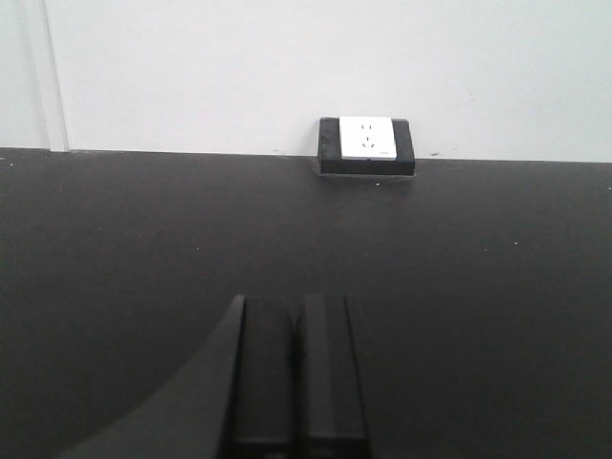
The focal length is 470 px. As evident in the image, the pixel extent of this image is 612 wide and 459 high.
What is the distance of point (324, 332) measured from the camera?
0.098 meters

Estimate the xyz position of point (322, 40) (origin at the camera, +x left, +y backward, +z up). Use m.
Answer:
(-0.041, -0.743, 0.262)

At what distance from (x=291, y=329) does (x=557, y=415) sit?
0.991 feet

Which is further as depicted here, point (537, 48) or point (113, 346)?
point (537, 48)

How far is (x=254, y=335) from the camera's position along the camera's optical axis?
10.0 centimetres

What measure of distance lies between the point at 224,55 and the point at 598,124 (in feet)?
2.066

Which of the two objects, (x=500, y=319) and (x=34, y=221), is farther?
(x=34, y=221)

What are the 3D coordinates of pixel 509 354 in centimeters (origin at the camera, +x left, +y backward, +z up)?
(-16.7, -37.6, -11.5)

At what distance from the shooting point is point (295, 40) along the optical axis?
74.3 centimetres

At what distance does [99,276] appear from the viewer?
0.458 meters

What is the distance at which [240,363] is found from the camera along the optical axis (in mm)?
90

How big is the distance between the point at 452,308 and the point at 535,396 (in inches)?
4.19

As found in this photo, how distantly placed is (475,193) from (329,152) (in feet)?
0.733

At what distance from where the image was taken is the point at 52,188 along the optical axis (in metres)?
0.653

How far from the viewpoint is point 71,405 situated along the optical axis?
316 mm

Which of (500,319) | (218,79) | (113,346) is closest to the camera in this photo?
(113,346)

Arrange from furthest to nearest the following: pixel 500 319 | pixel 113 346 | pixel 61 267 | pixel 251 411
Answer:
pixel 61 267, pixel 500 319, pixel 113 346, pixel 251 411

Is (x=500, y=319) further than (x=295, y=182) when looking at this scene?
No

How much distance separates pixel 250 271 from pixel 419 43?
0.483 m

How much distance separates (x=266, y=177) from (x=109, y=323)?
372 millimetres

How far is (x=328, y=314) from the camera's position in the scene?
104mm

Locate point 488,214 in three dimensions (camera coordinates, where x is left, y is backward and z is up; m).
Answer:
(-0.250, -0.621, -0.009)

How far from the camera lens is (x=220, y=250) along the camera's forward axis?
1.681 feet
